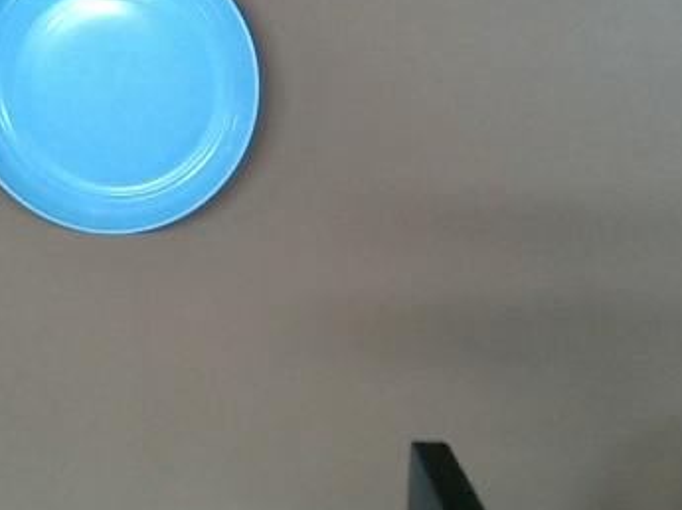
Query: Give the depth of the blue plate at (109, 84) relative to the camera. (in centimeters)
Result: I'd say 49.8 centimeters.
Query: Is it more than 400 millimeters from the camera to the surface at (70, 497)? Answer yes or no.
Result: Yes.
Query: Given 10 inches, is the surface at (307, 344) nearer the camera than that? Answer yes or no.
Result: No.
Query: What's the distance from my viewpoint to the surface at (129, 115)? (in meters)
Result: I'd say 0.505 meters.
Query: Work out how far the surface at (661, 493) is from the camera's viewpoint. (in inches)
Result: I'd say 25.3 inches.
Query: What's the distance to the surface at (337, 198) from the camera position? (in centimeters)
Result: Roughly 54.5 centimeters.
